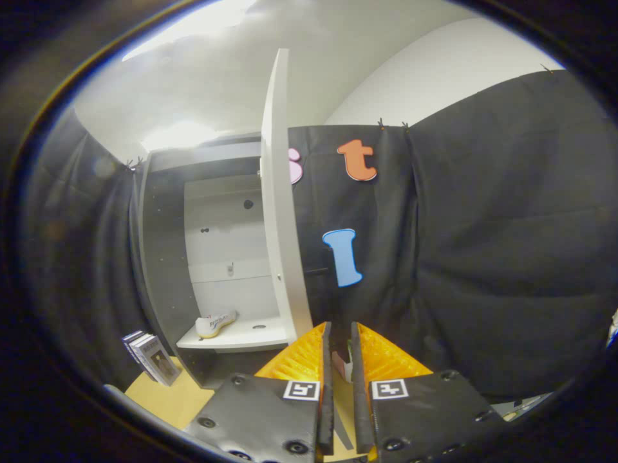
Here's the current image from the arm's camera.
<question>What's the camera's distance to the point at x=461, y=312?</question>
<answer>Roughly 657 millimeters from the viewpoint.</answer>
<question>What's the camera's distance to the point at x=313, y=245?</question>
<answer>Roughly 1005 millimeters from the viewpoint.</answer>
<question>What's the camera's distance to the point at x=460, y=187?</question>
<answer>Roughly 690 millimeters from the viewpoint.</answer>
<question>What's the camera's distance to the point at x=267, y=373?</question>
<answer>Roughly 79 millimeters from the viewpoint.</answer>
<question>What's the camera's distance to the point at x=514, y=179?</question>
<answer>Roughly 425 millimeters from the viewpoint.</answer>
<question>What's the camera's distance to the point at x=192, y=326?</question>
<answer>Roughly 578 millimeters from the viewpoint.</answer>
